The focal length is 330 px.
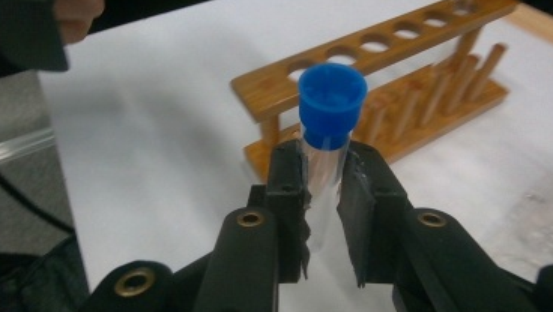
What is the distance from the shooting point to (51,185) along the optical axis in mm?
1089

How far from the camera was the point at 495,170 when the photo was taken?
10.07 inches

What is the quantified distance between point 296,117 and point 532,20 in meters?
0.377

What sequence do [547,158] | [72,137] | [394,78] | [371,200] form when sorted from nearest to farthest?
1. [371,200]
2. [547,158]
3. [72,137]
4. [394,78]

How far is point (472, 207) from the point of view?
9.32 inches

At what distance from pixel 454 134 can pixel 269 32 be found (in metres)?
0.238

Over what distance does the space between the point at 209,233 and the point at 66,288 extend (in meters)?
0.145

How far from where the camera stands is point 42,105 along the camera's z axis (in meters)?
1.325

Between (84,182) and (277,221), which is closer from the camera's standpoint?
(277,221)

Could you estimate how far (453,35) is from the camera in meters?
0.233

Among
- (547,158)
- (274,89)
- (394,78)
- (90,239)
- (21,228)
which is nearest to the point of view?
(274,89)

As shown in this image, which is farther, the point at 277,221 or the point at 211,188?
the point at 211,188

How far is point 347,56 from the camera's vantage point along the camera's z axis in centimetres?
22.3

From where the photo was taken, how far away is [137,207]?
249 mm

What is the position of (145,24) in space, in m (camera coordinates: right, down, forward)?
(-0.164, -0.165, 0.412)

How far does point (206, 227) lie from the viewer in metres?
0.237

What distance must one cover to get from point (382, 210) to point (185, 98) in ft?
0.932

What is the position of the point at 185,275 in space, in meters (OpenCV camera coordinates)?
(-0.018, 0.024, 0.067)

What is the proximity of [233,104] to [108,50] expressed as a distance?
0.583ft

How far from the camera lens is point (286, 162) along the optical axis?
87 mm

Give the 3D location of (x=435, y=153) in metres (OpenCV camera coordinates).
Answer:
(0.133, -0.002, 0.268)

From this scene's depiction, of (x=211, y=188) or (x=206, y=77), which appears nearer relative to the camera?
(x=211, y=188)
